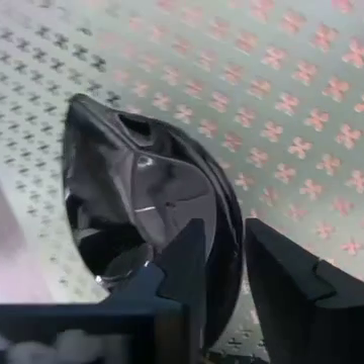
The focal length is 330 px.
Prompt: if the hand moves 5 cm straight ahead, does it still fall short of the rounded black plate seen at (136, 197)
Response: Nope

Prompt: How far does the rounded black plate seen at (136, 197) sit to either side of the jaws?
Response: Left by 3.6 cm

